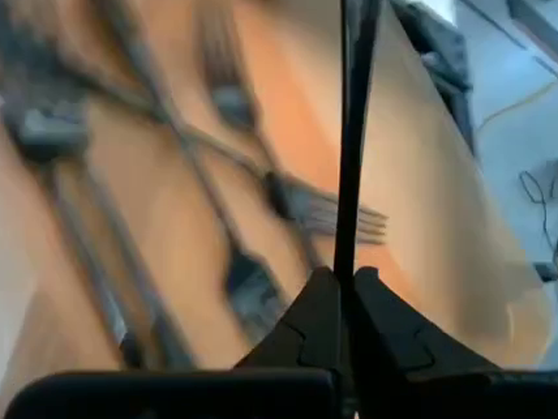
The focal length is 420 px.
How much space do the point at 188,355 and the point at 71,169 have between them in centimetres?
8.8

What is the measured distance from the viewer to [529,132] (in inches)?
102.56

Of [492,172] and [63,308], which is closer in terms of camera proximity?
[63,308]

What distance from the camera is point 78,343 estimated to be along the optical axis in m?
0.149

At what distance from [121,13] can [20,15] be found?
4.6 cm

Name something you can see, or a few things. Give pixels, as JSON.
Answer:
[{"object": "dark fork", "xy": [350, 122]}]

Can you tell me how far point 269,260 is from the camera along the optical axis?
20.6 cm

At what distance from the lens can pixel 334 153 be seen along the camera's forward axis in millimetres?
262

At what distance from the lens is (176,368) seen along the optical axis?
162 mm

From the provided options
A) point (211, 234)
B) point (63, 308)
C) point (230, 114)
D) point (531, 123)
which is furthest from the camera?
point (531, 123)

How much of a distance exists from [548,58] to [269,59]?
396.8 centimetres

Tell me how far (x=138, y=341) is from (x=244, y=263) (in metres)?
0.058

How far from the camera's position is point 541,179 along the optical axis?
243.4 centimetres

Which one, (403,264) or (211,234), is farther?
(403,264)

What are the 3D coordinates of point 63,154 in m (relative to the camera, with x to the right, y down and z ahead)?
(-0.086, -0.022, 0.172)

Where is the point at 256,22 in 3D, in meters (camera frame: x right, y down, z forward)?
(-0.014, -0.120, 0.271)

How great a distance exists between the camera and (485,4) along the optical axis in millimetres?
3003

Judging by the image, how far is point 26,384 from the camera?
0.463 feet
